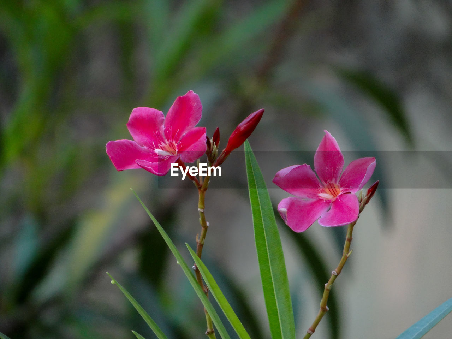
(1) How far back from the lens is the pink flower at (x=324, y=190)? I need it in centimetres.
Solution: I'd estimate 22 cm.
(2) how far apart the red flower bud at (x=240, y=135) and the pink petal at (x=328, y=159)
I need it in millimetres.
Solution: I get 38 mm.
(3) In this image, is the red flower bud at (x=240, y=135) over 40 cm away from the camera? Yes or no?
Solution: no
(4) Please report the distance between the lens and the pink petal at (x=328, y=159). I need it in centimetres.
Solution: The depth is 23 cm.
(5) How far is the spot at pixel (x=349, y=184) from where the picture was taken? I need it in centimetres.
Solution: I'd say 22 cm.
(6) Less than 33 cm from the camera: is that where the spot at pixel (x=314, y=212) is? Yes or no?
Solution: yes
